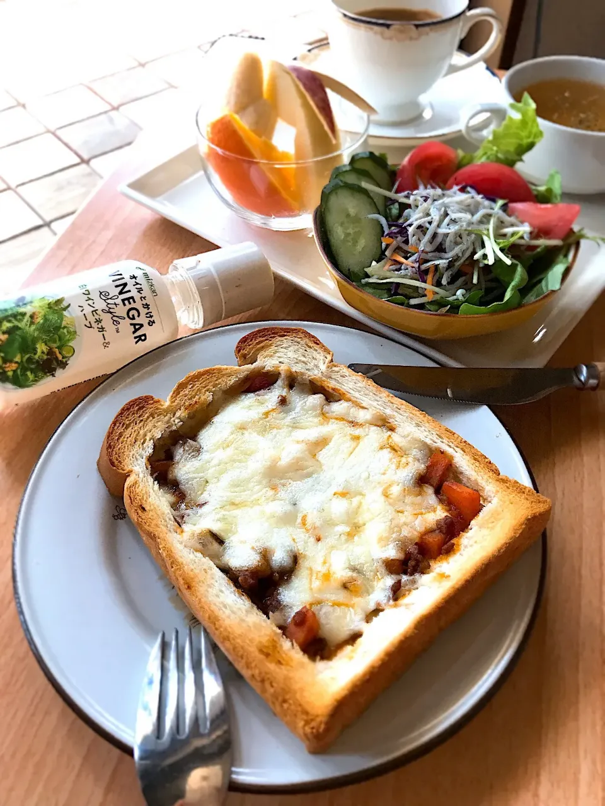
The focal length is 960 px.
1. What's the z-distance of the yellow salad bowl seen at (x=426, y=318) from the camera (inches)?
Around 19 inches.
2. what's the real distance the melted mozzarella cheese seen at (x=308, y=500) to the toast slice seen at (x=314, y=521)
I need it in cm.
Close to 1 centimetre.
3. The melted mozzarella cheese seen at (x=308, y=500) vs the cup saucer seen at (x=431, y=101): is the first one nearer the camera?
yes
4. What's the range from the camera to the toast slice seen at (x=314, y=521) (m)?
0.39 metres.
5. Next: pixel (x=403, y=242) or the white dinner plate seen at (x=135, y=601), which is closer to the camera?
The white dinner plate seen at (x=135, y=601) sits closer.
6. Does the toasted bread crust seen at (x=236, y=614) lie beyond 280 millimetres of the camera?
yes
